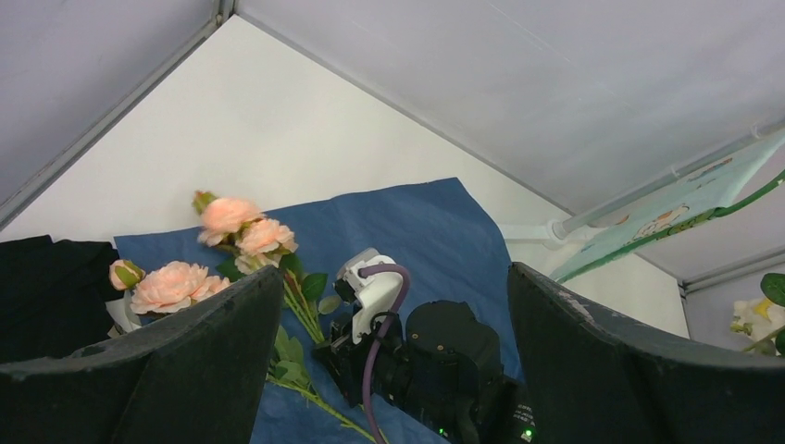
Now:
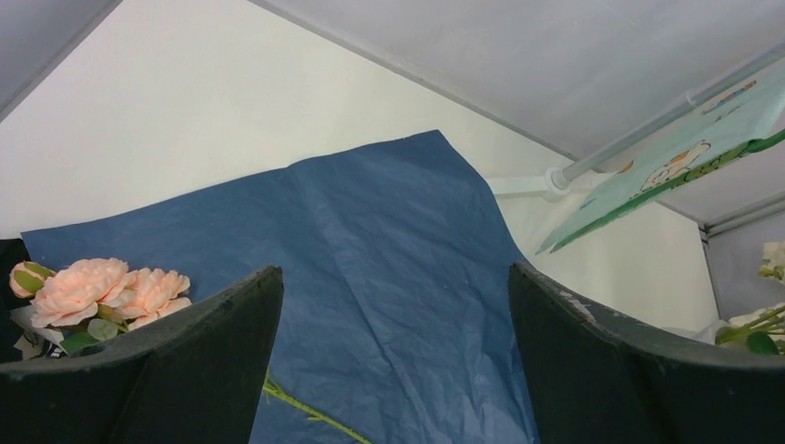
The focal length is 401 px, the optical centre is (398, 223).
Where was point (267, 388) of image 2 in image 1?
[307, 393]
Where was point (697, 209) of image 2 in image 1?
[676, 267]
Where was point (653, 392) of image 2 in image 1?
on the gripper
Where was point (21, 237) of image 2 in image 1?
[113, 240]
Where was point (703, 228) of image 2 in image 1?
[681, 285]
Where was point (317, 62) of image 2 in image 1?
[357, 111]
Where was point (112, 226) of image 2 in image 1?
[183, 238]
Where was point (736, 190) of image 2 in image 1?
[710, 252]
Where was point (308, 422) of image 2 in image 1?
[340, 428]
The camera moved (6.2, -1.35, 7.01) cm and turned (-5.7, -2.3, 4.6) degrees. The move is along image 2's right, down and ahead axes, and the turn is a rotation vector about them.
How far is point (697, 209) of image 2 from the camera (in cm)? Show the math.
Match in image 1: (676, 267)
Lens distortion: small
With the camera's turn undone = (676, 267) rotated by (5.7, 2.3, -4.6) degrees = (701, 204)
Disparity in y = 204 - 209 = -5 px, too small to triangulate
Depth ≈ 86.0 cm
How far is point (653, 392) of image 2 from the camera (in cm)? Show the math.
Match in image 1: it moves with the camera, so can't triangulate
Depth ≈ 6.4 cm
